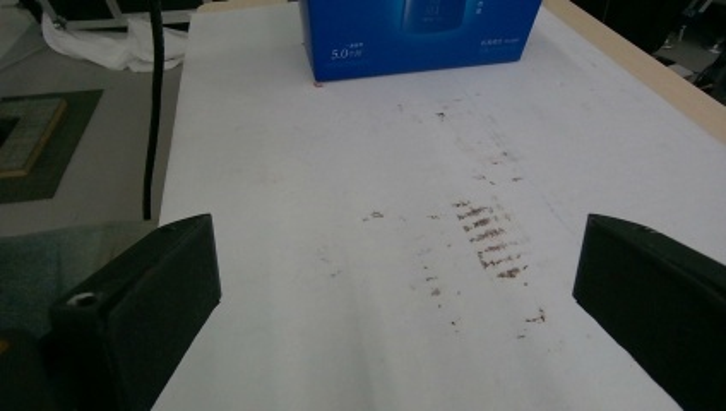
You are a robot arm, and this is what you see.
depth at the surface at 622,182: 0.31 metres
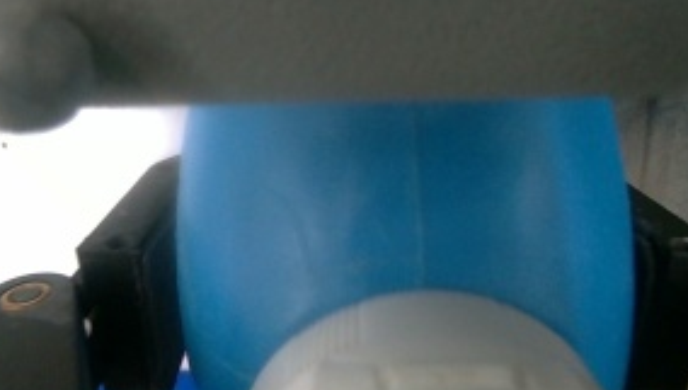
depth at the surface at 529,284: 0.07 metres
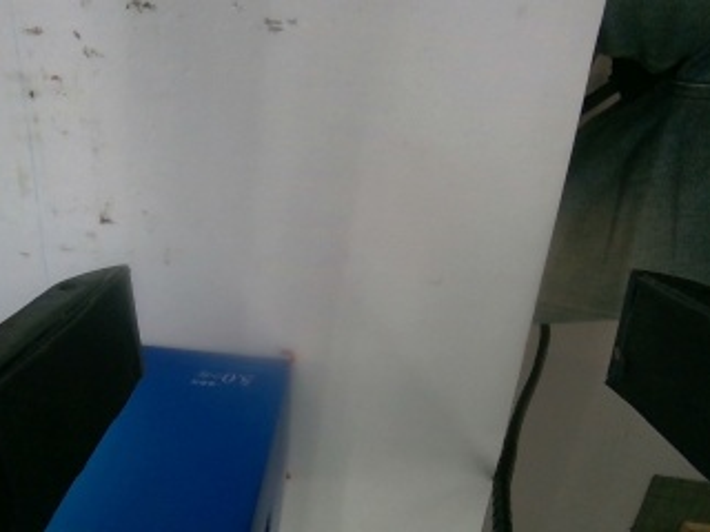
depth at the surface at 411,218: 0.28 metres
